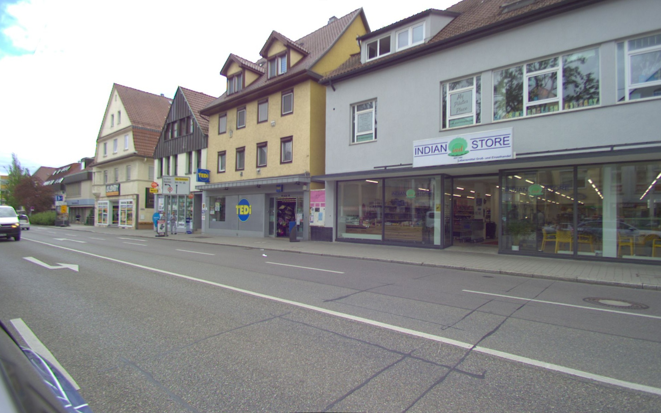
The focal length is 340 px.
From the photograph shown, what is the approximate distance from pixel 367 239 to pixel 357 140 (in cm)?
461

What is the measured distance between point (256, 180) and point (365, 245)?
8973mm

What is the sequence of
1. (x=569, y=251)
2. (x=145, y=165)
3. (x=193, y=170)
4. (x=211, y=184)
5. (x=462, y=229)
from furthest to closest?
(x=145, y=165), (x=193, y=170), (x=211, y=184), (x=462, y=229), (x=569, y=251)

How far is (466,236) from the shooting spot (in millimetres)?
16445

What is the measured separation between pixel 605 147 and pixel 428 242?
262 inches

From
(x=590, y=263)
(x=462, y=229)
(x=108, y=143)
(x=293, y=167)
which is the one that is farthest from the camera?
(x=108, y=143)

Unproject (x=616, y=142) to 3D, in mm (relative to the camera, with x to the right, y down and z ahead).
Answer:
(8594, -1801, 10150)

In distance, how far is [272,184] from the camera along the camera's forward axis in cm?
1973

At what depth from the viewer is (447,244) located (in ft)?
48.9

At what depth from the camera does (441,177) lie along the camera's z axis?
46.1ft

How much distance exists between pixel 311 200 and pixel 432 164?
7.21 metres

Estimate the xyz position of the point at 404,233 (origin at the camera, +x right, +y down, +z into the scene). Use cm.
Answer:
(357, 123, 1551)

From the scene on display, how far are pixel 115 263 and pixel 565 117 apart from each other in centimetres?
1451

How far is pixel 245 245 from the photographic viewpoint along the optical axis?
16.9 meters

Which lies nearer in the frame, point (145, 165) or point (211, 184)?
point (211, 184)

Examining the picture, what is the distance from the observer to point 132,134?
114 feet

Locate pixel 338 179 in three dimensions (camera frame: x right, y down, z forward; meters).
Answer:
(0.65, -1.20, 16.72)

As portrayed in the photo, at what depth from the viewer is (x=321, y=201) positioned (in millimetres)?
17701

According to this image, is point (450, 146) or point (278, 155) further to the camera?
point (278, 155)

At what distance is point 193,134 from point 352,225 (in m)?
15.9

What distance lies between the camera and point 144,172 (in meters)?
33.9

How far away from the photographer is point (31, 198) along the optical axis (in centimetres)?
5640

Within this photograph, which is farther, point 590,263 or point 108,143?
point 108,143
